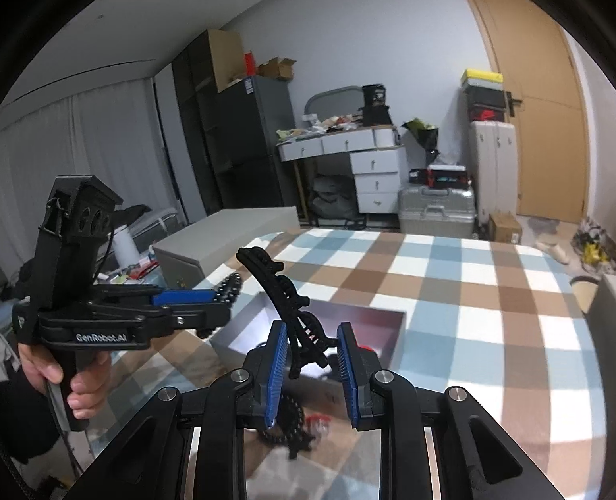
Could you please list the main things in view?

In view are two black grippers, a person's hand, a bumpy black item, an open pale box, a checked tablecloth, a white dressing table with drawers, a dark cabinet, a silver case, a pale curtain and a wooden door.

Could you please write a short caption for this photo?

A gripper holds up a bumpy black item over a checked tablecloth in a cluttered room, with a second hand-held gripper alongside.

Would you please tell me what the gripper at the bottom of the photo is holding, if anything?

It is holding a long, curved black item with a bumpy surface between its blue-lined jaws.

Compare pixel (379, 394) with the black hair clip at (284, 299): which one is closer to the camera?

pixel (379, 394)

